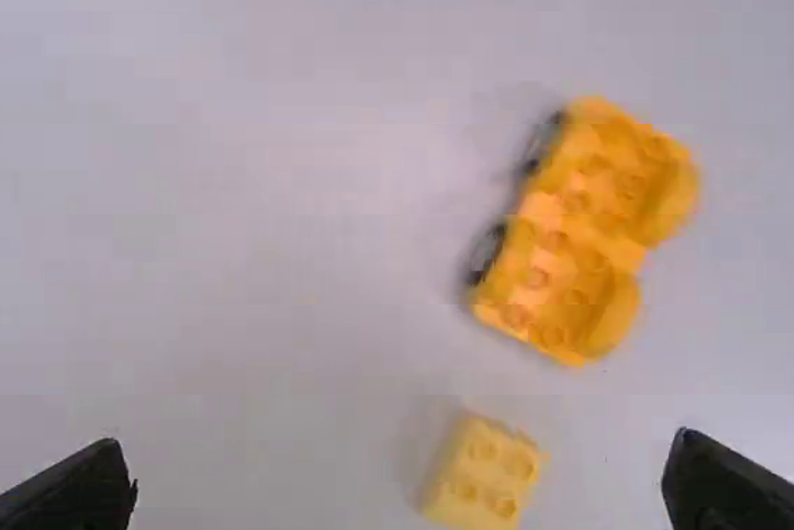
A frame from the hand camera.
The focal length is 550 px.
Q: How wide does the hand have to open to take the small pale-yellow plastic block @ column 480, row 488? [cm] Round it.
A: 4cm wide.
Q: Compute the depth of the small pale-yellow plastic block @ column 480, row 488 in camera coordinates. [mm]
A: About 206mm.
